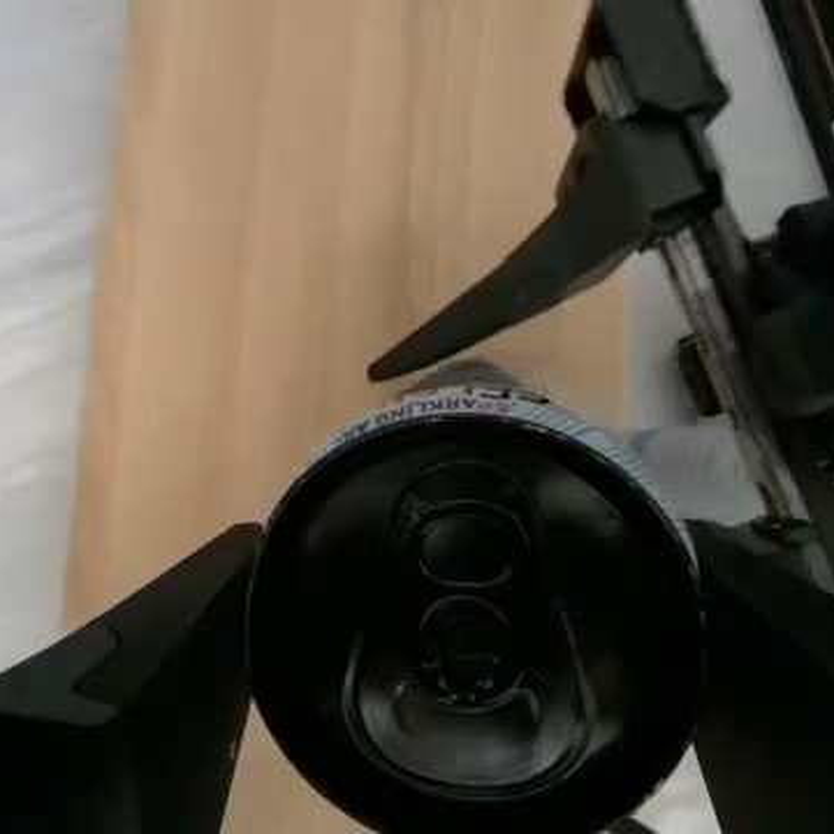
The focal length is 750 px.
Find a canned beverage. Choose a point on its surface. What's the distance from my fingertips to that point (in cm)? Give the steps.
Where the fingertips would meet: pixel (439, 555), depth ~ 11.0 cm
Canned beverage: pixel (473, 617), depth ~ 9.1 cm
Ahead = object depth - fingertip depth = 9.1 - 11.0 = -1.9 cm
Right of the fingertips ~ 0.2 cm
Down from the fingertips ~ 0.4 cm
Distance = sqrt(ahead**2 + right**2 + down**2) = sqrt((-1.9)**2 + 0.2**2 + 0.4**2) = 2.0 cm
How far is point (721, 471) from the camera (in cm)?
36.2
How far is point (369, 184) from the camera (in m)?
0.256
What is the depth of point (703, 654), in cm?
8.5
